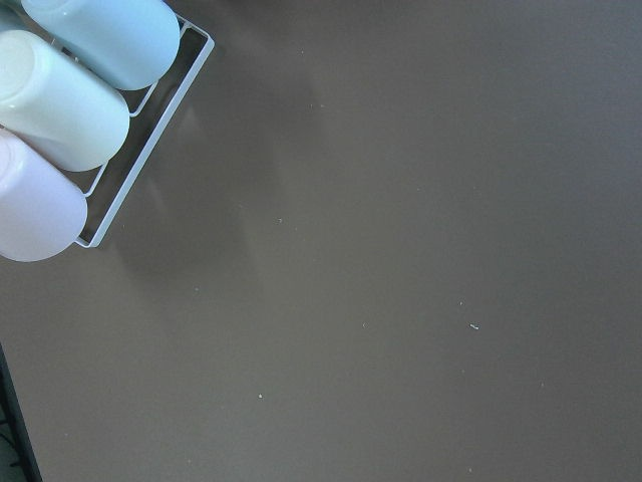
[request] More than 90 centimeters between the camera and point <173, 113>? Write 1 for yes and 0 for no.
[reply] 0
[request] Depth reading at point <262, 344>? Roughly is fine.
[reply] around 44 centimeters
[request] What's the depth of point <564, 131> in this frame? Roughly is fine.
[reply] around 41 centimeters
